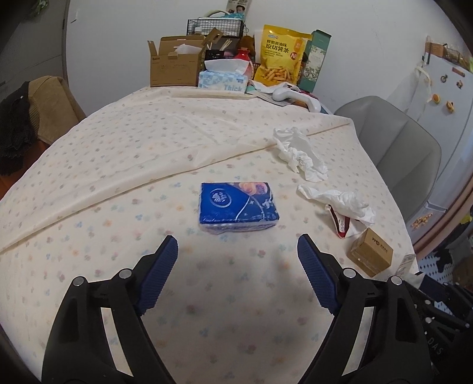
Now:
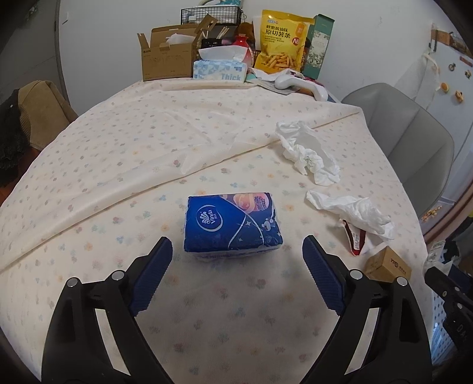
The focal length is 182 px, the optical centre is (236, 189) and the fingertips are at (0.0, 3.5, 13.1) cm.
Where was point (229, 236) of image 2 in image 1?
[237, 211]
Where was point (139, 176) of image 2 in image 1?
[157, 165]
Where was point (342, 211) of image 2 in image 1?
[328, 200]
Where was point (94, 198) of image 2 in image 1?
[115, 180]
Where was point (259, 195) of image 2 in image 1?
[259, 183]
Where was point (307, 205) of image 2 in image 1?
[299, 195]
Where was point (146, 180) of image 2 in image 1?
[164, 168]
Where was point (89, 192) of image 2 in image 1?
[110, 176]
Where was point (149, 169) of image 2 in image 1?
[166, 160]
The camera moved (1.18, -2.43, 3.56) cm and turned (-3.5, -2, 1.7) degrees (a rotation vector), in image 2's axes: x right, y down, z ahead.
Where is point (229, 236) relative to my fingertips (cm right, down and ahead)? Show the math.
Same point in image 1: (237, 211)
Lens distortion: small
Without the rotation = (237, 211) rotated by (3.5, 2, -1.7) degrees = (244, 200)
Shift in y = 200 − 236 = -36 px
Pixels from centre = 200 − 189 = 11 px
Depth = (focal length × move down − pixels from centre × move ahead) ÷ shift = (182 × (-2.43) − 11 × 3.56) ÷ (-36) = (-442.26 − 39.16) ÷ (-36) = -481.42 ÷ (-36) = 13.4 cm
Right of the camera = (x − centre x) × depth ÷ focal length = (229 − 236) × 13.4 ÷ 182 = -0.5 cm
Down from the camera = (y − centre y) × depth ÷ focal length = (236 − 189) × 13.4 ÷ 182 = 3.5 cm
Offset = (right, down, depth) − fingertips = (-0.5, 3.5, 13.4) − (0.0, 3.5, 13.1) = (-0.5, 0.0, 0.3) cm
Between the fingers? yes
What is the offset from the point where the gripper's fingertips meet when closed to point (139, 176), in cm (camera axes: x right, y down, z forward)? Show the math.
Same point in image 1: (157, 165)
Lens distortion: too large to triangulate
Estimated depth ≈ 16.6 cm
Right of the camera ≈ -9.9 cm
Down from the camera ≈ -1.3 cm
Offset = (right, down, depth) − fingertips = (-9.9, -1.3, 16.6) − (0.0, 3.5, 13.1) = (-9.9, -4.8, 3.5) cm
Between the fingers? no
